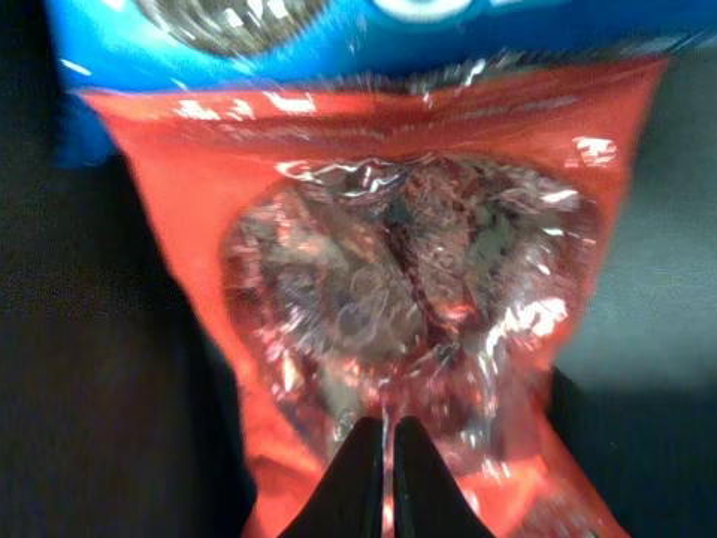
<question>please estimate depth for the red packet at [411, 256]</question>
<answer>10.1 cm.</answer>
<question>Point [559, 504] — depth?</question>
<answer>11.6 cm.</answer>
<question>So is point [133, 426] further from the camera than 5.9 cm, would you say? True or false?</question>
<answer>True.</answer>
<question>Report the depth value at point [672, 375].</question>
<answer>12.8 cm.</answer>
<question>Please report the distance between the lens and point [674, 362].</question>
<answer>12.8 cm.</answer>
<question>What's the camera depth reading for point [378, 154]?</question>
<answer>9.5 cm.</answer>
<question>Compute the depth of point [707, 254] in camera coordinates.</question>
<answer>12.0 cm.</answer>
